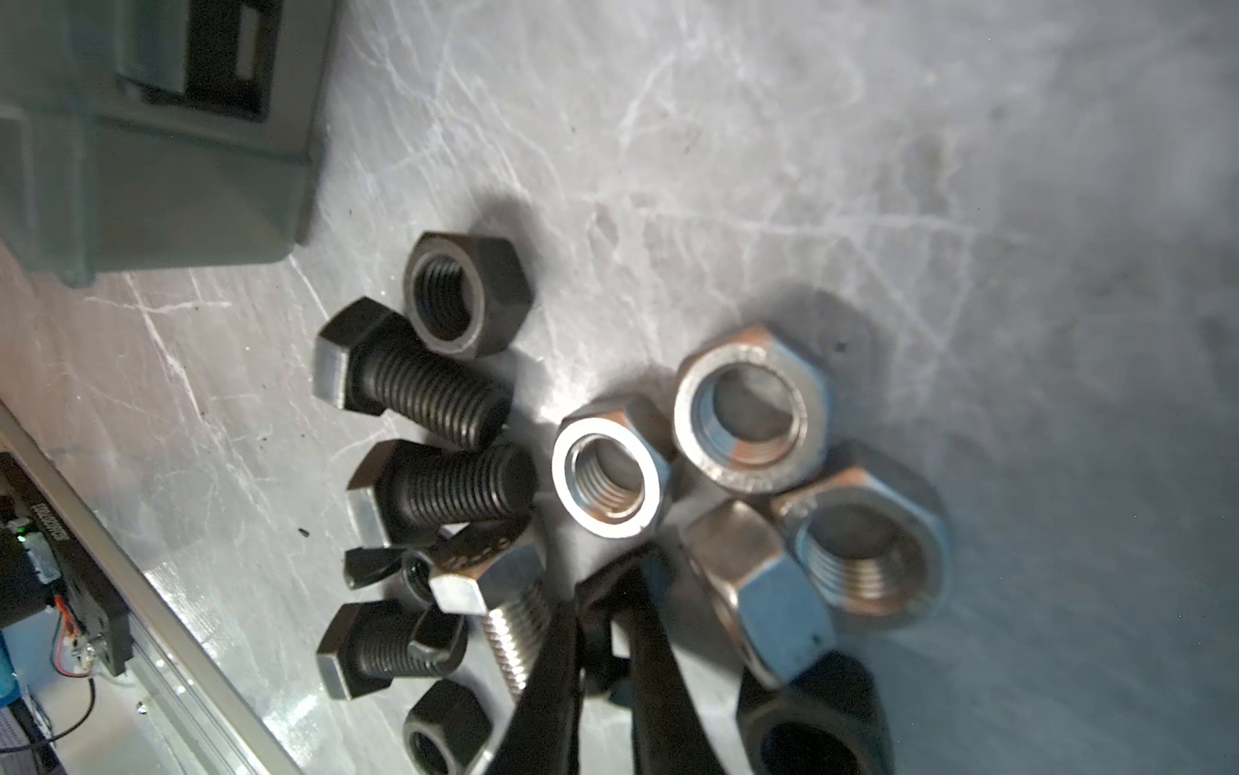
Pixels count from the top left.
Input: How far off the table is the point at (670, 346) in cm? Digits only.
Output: 0
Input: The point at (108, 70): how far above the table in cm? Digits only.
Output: 4
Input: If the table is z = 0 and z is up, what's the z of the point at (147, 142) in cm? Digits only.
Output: 4
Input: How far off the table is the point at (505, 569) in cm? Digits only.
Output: 2
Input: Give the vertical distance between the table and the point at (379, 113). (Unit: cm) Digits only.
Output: 0
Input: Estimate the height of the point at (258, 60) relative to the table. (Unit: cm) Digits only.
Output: 2
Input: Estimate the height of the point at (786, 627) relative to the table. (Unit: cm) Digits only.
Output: 2
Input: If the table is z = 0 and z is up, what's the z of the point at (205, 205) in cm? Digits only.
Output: 3
